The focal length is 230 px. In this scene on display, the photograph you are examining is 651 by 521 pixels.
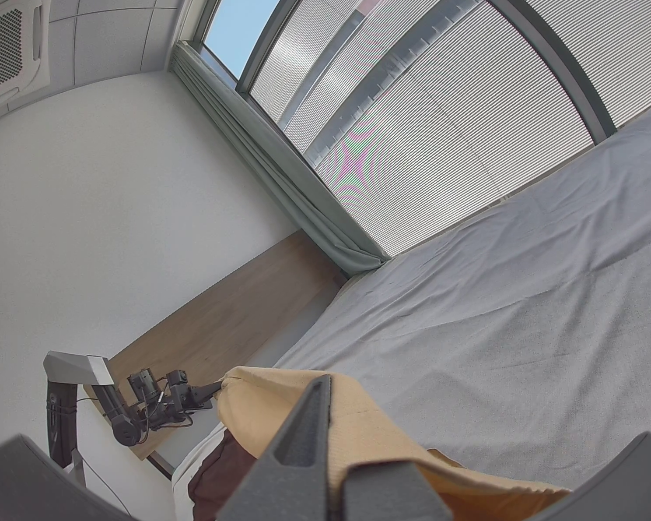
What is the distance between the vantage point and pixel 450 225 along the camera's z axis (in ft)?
3.615

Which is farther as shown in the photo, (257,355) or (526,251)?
(257,355)

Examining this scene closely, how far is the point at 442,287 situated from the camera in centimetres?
61.8

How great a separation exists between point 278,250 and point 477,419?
1.275 meters

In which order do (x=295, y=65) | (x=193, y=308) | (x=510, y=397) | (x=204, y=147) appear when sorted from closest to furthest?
(x=510, y=397)
(x=193, y=308)
(x=295, y=65)
(x=204, y=147)

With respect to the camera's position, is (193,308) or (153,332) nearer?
(153,332)

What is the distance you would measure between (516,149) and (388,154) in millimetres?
638

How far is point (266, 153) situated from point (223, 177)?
1.062ft

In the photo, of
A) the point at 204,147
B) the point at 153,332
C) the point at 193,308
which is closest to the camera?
the point at 153,332

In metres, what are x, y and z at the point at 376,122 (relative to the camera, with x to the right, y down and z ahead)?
(0.271, -0.735, 1.079)

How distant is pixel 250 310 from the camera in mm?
1118

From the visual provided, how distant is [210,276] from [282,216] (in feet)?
2.073

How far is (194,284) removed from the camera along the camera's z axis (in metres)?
1.045

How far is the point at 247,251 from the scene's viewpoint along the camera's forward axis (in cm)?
127.5

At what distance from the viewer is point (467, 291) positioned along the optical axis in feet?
1.665

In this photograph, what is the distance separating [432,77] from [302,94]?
0.790m

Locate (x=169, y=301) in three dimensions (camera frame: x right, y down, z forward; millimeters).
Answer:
(-738, 195, 943)

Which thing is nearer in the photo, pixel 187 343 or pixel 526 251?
pixel 526 251

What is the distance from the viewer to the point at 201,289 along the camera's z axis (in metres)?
1.055

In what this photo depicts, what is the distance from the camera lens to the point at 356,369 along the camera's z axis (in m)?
0.557

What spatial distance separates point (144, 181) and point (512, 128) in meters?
1.915

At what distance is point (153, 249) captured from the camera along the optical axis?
989mm

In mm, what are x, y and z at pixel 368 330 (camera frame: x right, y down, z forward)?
(134, 219, 684)
